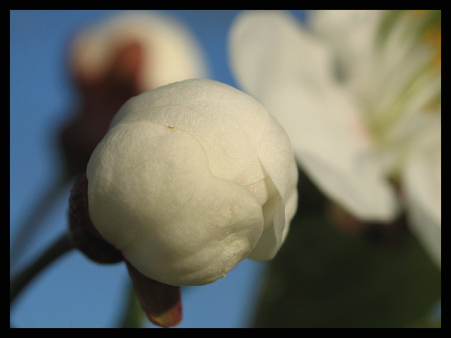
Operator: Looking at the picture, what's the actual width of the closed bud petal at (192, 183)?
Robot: I'd put it at 10 millimeters.
